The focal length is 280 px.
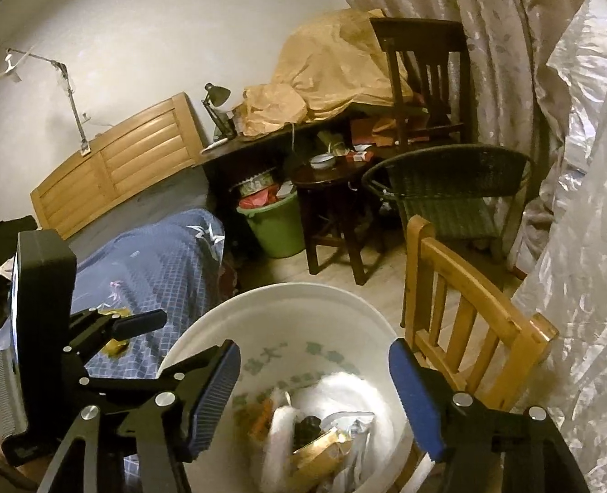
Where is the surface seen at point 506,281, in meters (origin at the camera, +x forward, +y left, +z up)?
(0.864, -0.783, -0.119)

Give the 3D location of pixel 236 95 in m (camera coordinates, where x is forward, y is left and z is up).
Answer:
(1.685, 0.466, 1.048)

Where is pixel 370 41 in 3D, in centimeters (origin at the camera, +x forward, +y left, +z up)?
(108.2, -31.2, 103.4)

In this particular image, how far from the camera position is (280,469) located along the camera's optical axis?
0.836 ft

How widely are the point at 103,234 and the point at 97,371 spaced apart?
1175mm

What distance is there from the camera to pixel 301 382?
390 millimetres

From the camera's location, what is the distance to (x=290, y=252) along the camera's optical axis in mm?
1389

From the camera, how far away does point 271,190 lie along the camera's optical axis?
51.05 inches

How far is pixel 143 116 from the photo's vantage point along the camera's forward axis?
5.023 feet

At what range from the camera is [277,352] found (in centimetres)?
35.9

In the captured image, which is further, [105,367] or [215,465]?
[105,367]

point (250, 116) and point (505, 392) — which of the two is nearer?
point (505, 392)

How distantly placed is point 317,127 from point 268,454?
4.150ft

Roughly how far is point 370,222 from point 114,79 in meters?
1.964

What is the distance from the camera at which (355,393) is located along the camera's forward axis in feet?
1.099

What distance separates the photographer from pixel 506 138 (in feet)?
2.271

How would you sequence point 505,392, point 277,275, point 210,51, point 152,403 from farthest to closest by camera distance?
point 210,51
point 277,275
point 505,392
point 152,403

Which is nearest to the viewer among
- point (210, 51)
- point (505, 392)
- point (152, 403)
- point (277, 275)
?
point (152, 403)

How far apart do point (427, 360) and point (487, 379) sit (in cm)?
14.8

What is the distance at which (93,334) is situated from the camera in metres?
0.158

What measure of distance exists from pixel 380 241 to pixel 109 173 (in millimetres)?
1831

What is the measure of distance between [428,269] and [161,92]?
1.972m

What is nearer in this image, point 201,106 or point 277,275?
point 277,275
